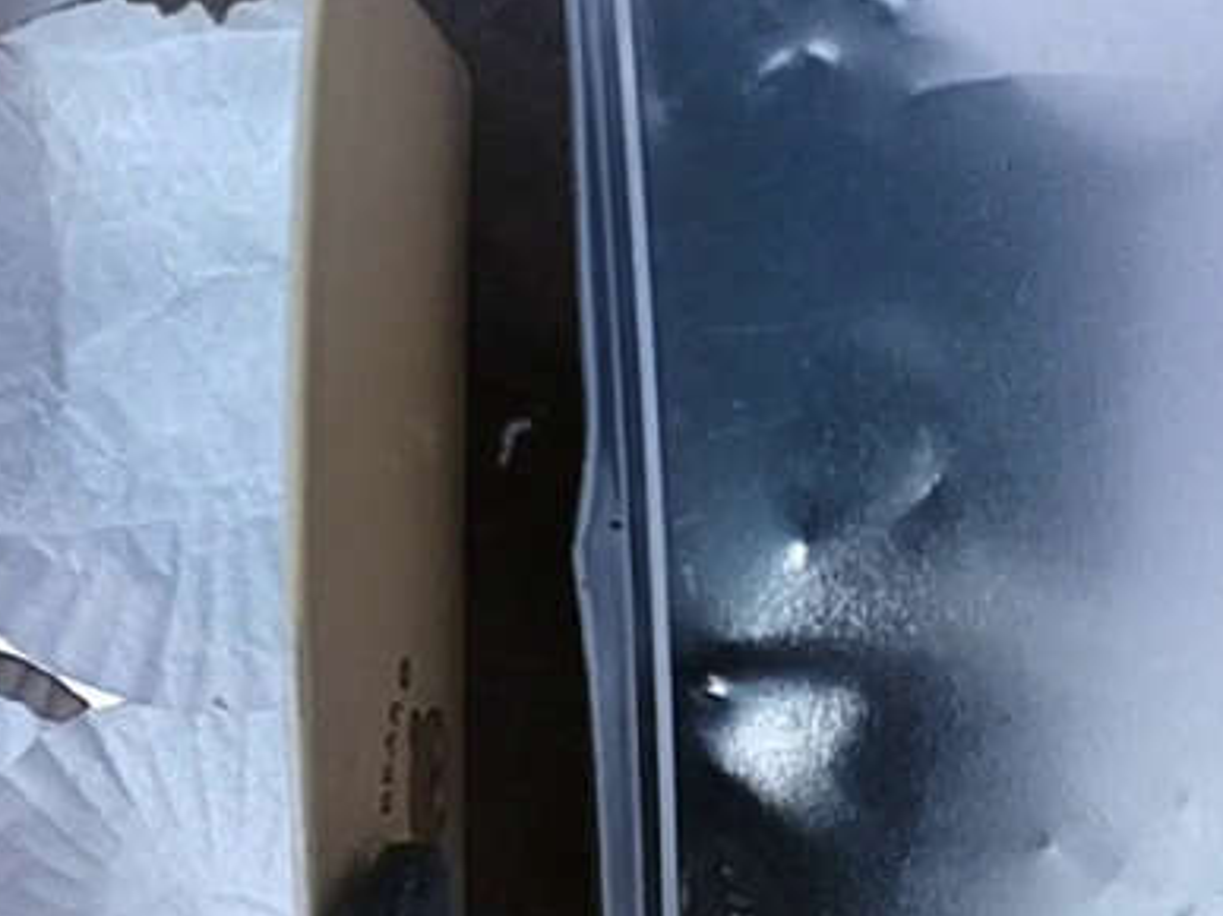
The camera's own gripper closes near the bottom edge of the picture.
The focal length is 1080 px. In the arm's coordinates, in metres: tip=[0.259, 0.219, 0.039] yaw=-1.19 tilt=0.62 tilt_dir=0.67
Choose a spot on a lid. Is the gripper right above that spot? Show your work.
Lid: pixel (1060, 510)
Where the gripper would land: (610, 809)
Gap right in the picture ≈ 0.055 m
Gap up in the picture ≈ 0.034 m
Picture right, in the arm's axes = (cos(yaw), sin(yaw)) = (cos(-1.19), sin(-1.19)) = (0.372, -0.928)
Picture up, in the arm's axes = (-sin(yaw), cos(yaw)) = (0.928, 0.372)
Move = gap right × picture right + gap up × picture up = 0.055 × (0.372, -0.928) + 0.034 × (0.928, 0.372) = (0.052, -0.038) m
Target = tip + move = (0.259, 0.219) + (0.052, -0.038) = (0.311, 0.181) m
Length of the move = √(0.052² + (-0.038)²) = 0.064 m
Lined up (within 0.02 m)? 0.064 ≥ 0.02, so no
